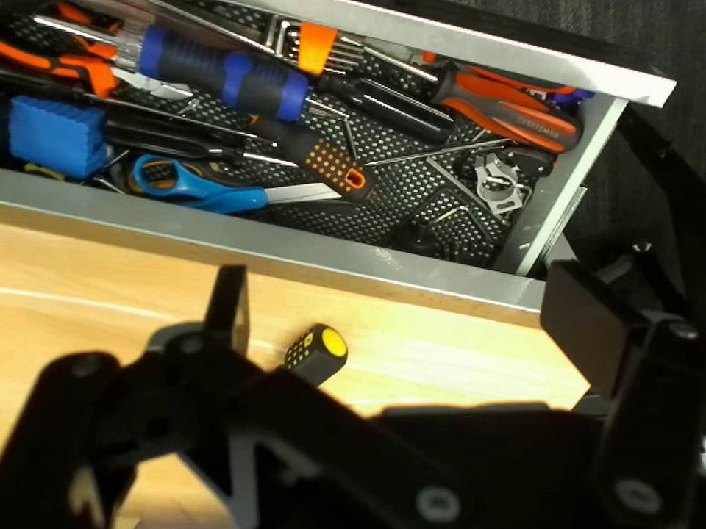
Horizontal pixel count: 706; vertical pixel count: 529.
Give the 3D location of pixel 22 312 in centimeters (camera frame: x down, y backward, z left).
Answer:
(3.7, -40.0, 25.3)

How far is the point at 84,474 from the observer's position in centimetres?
7.8

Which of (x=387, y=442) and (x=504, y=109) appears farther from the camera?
(x=504, y=109)

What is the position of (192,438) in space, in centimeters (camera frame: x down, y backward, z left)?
(3.7, -11.3, 3.4)

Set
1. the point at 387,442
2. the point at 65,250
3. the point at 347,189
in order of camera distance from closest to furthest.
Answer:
the point at 387,442 → the point at 65,250 → the point at 347,189

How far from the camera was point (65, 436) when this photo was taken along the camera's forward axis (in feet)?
0.274

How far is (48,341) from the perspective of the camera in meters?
0.417

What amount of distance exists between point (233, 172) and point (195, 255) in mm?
153

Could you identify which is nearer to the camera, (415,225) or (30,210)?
(30,210)

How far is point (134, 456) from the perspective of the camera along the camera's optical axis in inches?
4.27

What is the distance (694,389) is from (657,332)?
29mm

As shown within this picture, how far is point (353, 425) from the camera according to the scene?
3.25 inches

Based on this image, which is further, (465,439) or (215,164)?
(215,164)

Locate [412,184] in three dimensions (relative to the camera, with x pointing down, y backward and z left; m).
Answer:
(-0.073, -0.500, -0.054)

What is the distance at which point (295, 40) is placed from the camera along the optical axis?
42.2 centimetres

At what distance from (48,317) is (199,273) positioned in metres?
0.139

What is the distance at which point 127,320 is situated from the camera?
393mm

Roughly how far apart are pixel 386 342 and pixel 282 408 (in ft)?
0.979

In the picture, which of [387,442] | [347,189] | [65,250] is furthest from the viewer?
[347,189]

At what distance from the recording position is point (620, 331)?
0.428ft

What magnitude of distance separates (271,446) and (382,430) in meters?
0.019

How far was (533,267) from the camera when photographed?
50.3 cm

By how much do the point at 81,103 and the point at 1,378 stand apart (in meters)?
0.247
